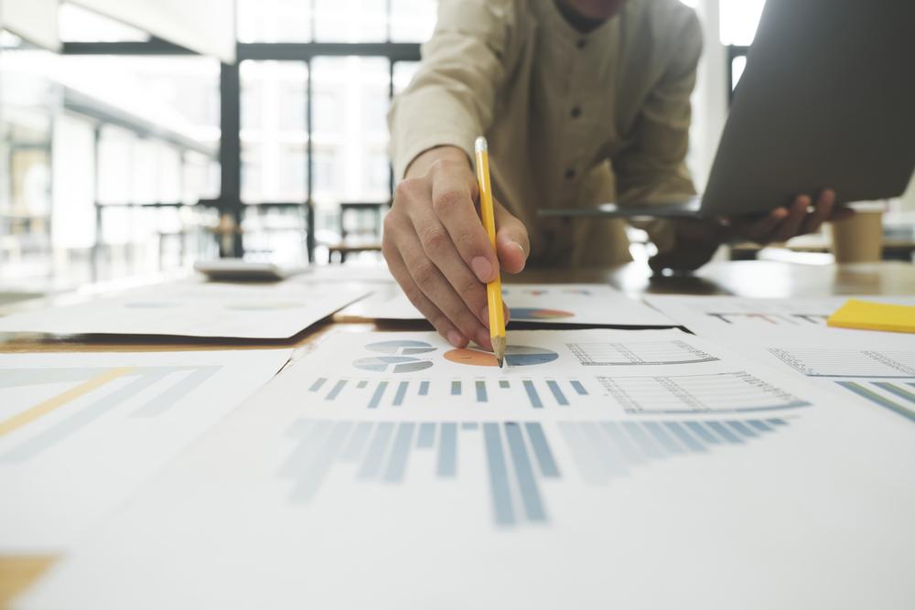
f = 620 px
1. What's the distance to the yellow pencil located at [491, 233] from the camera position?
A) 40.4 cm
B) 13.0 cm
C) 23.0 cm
A
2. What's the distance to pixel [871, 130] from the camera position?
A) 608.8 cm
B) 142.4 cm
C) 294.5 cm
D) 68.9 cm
D
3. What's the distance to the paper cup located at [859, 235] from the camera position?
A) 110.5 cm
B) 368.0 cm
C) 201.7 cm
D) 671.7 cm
A
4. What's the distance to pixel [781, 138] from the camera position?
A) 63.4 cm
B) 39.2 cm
A
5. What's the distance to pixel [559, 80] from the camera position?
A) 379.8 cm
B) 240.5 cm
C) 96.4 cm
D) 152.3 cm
C
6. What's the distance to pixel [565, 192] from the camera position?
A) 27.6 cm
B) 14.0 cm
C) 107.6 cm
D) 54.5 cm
C
